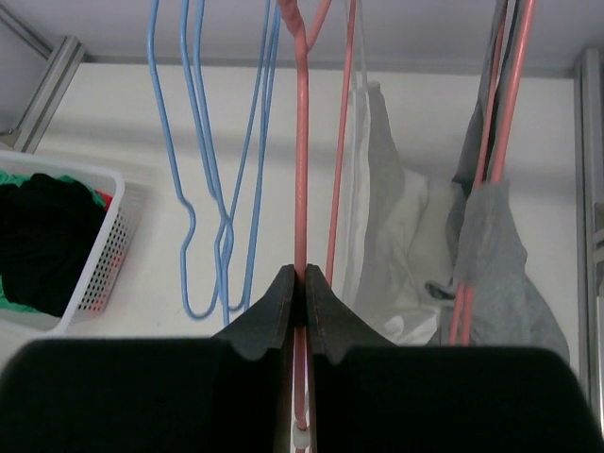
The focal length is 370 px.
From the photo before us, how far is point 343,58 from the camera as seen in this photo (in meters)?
0.675

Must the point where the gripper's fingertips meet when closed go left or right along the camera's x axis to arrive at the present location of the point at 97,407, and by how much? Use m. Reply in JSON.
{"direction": "left", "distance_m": 0.016}

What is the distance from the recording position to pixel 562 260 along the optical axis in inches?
19.17

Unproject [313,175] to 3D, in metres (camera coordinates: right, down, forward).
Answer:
(0.018, -0.093, 0.611)

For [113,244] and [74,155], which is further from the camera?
[74,155]

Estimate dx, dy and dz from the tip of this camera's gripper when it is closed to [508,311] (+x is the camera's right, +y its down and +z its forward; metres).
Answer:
(0.246, 0.078, 0.286)

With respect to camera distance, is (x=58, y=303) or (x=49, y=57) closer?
(x=58, y=303)

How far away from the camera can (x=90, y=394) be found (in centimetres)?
3.1

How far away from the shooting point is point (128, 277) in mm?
623

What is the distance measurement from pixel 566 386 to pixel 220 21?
0.764 meters

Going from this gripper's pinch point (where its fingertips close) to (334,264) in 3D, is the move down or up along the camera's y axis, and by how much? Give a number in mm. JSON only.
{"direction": "down", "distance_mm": 32}

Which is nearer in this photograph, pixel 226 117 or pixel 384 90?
pixel 384 90

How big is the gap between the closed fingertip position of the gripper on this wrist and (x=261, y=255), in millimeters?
440

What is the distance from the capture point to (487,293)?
43.4cm

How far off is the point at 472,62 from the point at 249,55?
0.412 meters

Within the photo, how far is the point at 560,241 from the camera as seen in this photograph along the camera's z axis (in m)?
0.496

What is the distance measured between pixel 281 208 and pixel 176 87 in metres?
0.366

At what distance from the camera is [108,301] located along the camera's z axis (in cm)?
61.6

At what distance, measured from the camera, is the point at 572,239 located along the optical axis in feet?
1.616

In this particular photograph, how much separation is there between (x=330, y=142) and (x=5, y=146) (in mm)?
641

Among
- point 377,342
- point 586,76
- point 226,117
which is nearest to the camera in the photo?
point 377,342

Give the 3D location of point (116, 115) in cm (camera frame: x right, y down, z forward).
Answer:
(-38.5, -23.9, 75.5)

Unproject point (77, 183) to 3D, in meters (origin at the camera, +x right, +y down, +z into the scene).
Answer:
(-0.363, -0.077, 0.589)

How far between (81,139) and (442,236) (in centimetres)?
72.3

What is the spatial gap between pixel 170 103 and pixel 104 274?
0.363 m

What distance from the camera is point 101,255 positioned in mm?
556

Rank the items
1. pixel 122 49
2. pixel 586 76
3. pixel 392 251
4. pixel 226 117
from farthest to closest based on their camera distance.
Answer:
pixel 122 49, pixel 226 117, pixel 586 76, pixel 392 251
